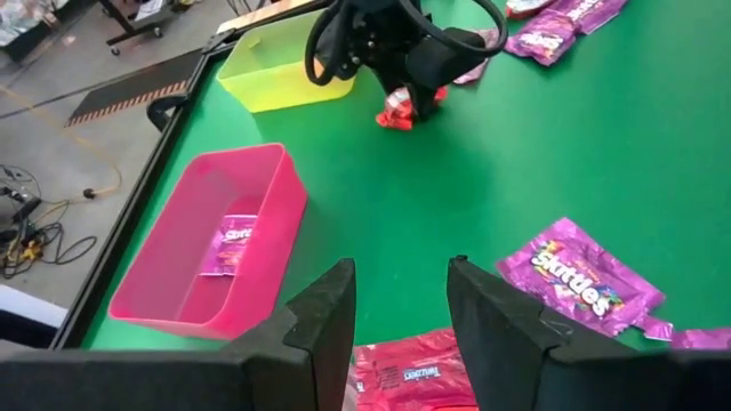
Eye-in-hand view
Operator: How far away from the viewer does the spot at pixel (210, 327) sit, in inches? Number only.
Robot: 10.8
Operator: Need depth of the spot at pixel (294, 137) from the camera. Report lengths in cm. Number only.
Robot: 47.8
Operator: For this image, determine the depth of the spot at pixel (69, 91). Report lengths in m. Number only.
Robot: 3.663
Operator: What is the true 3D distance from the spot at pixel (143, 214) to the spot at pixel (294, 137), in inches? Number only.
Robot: 9.0
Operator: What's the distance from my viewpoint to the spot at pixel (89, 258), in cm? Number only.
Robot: 198.9
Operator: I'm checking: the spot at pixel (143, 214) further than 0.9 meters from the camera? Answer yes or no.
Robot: no
